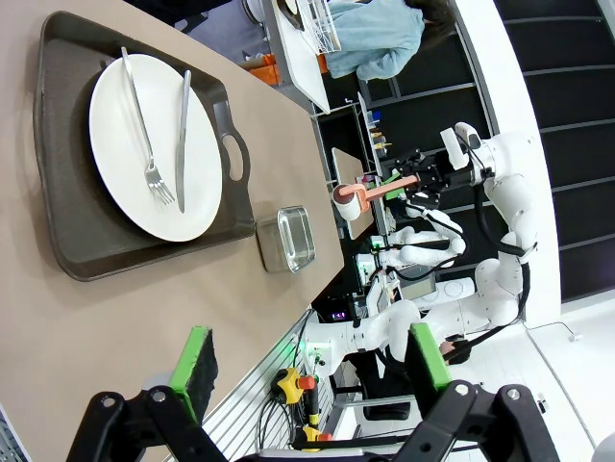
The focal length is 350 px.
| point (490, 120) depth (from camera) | 4195 mm |
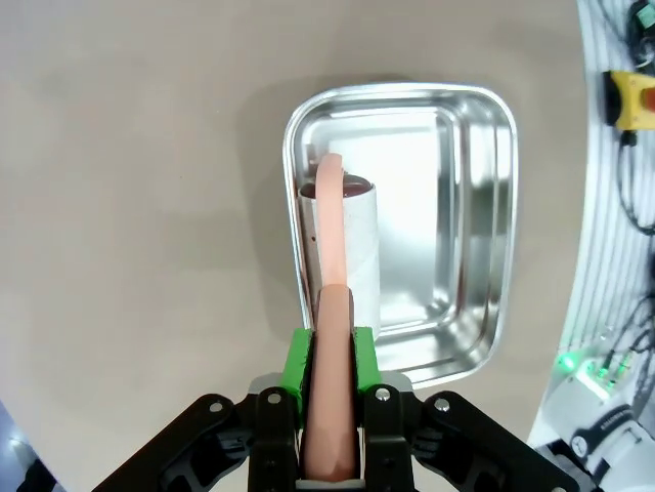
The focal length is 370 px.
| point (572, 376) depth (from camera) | 516 mm |
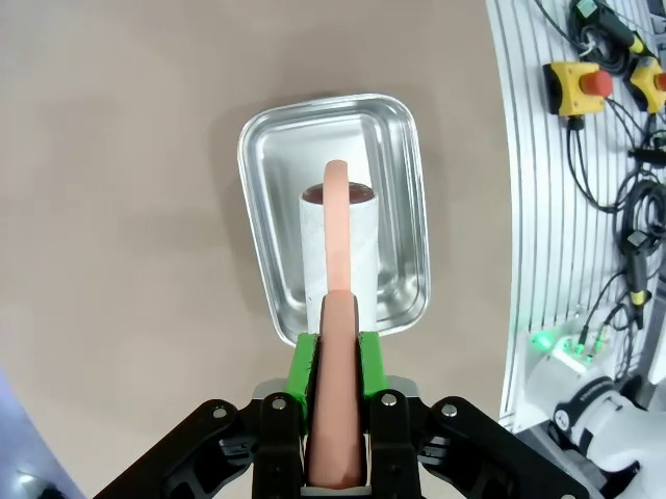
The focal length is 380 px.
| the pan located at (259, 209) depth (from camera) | 264 mm |
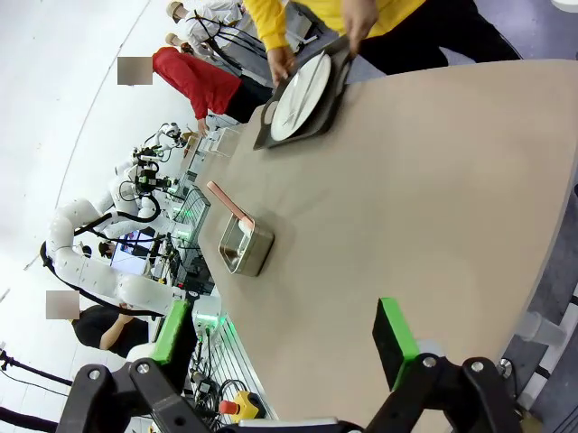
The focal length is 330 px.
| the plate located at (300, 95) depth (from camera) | 818 mm |
